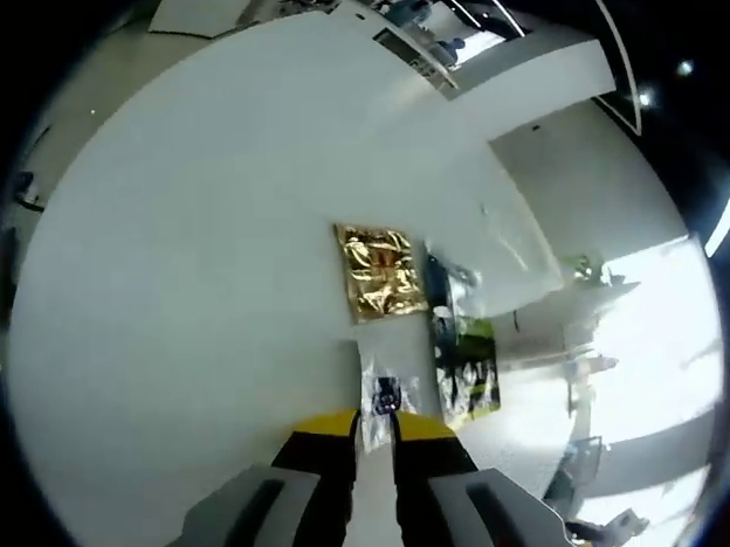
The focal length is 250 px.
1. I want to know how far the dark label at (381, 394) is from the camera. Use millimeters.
I'd say 123mm.
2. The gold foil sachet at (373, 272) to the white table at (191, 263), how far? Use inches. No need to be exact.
About 4in, straight-line.
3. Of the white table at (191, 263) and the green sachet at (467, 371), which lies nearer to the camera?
Pretty sure it's the white table.
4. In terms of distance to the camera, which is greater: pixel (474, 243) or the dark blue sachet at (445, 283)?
Pixel (474, 243) is more distant.
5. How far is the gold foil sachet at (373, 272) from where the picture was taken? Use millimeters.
Around 149mm.
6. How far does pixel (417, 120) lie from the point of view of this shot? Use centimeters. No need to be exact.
Depth: 31cm.
